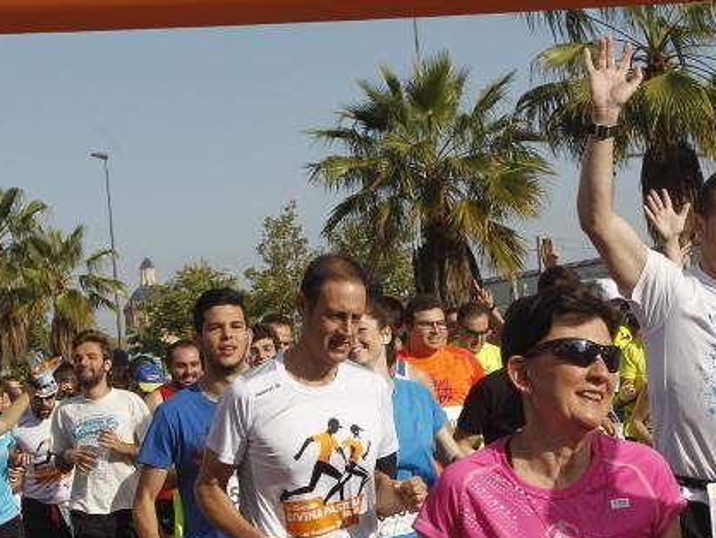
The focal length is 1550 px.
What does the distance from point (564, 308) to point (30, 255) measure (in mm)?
42525

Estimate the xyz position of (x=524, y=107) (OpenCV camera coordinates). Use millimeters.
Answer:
(2414, -2331, 22550)

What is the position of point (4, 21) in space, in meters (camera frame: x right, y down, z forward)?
(-1.97, -1.37, 8.78)

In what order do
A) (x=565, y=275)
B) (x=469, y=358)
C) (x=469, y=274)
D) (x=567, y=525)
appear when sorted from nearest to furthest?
(x=567, y=525) → (x=565, y=275) → (x=469, y=358) → (x=469, y=274)

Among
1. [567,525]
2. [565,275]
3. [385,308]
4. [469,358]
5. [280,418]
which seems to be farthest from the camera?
[469,358]

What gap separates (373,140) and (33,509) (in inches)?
656

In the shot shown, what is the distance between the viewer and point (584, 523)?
311 cm

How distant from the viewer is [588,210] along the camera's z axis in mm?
4422

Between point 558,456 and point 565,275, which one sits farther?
point 565,275

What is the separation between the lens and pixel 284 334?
29.1ft

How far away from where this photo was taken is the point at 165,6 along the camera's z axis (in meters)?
8.80

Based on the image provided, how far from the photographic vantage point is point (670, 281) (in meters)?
4.59

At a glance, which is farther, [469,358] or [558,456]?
[469,358]

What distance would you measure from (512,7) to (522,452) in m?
6.51

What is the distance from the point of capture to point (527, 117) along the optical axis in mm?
22887

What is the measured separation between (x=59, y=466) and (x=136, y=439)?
0.49m

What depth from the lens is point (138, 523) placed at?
5.76 metres

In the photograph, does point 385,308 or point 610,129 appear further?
point 385,308

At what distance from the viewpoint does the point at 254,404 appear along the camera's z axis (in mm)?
4884

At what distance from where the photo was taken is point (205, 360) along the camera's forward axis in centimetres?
597

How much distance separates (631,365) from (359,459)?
488cm

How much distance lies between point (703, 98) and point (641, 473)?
16.1 m

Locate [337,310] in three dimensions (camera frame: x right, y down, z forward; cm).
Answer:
(-6, 13, 477)
